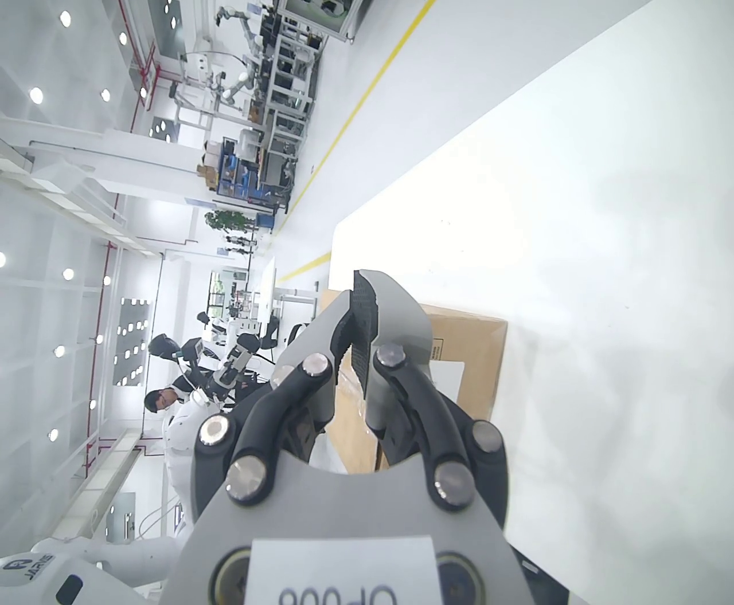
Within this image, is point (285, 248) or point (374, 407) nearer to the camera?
point (374, 407)

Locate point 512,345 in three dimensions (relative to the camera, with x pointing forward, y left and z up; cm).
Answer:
(34.0, -19.8, -6.8)

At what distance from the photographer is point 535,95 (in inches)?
13.17

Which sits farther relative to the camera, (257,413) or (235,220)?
(235,220)

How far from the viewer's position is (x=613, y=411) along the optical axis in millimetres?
233

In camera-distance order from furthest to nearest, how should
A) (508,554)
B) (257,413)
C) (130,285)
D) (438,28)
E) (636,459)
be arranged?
(130,285) > (438,28) > (636,459) > (257,413) > (508,554)

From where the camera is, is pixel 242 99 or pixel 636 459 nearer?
pixel 636 459

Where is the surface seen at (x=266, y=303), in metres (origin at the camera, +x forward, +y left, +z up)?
(2.527, 0.818, -0.103)

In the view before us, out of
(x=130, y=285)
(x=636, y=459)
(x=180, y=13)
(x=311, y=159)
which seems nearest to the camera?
(x=636, y=459)

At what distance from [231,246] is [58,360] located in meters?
4.219

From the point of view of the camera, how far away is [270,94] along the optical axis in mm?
4437

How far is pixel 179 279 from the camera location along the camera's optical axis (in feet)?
23.255

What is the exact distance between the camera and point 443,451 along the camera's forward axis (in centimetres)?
6.2

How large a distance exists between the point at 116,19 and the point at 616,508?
344.72 inches

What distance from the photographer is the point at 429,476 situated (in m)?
0.057

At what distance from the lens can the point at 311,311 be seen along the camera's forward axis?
128.28 inches

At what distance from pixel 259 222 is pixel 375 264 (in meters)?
6.468

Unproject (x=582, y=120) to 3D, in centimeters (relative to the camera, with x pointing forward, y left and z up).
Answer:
(28.0, -25.2, 19.1)

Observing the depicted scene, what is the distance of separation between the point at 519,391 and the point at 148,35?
895.4cm

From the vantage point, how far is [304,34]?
450.2 centimetres

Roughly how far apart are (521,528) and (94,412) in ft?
29.103

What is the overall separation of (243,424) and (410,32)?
267.0 cm

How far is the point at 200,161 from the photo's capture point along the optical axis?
17.884ft
